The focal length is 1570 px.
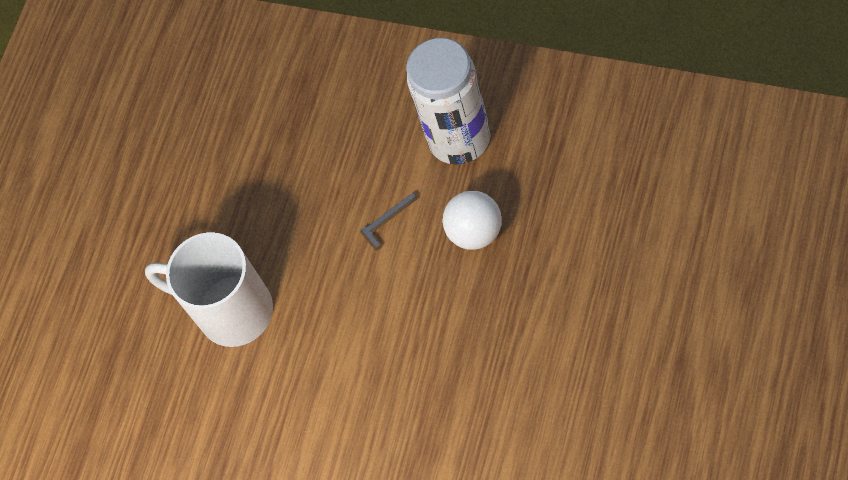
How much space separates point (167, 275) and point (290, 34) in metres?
0.34

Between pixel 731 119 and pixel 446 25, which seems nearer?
pixel 731 119

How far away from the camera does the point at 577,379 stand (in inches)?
57.48

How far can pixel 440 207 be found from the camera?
5.093 feet

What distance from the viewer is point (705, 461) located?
141.1cm

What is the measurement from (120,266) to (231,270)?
124mm

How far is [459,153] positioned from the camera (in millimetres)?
1540

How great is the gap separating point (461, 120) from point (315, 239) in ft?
0.65

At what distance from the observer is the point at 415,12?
8.245ft

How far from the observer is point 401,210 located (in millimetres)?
1552

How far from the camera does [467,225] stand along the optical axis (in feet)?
4.87

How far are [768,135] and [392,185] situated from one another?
0.37 meters

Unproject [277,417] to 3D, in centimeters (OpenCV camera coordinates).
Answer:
(-13.9, 16.8, 149.1)

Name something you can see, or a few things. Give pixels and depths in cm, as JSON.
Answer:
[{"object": "ball", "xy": [472, 220], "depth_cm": 148.2}, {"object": "hex key", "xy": [385, 219], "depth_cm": 154.8}]

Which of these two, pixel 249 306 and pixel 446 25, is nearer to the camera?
pixel 249 306

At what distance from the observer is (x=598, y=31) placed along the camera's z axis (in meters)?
2.45

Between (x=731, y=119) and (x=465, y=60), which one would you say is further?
(x=731, y=119)

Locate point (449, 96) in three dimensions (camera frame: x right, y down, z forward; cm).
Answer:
(2.3, -13.2, 144.2)
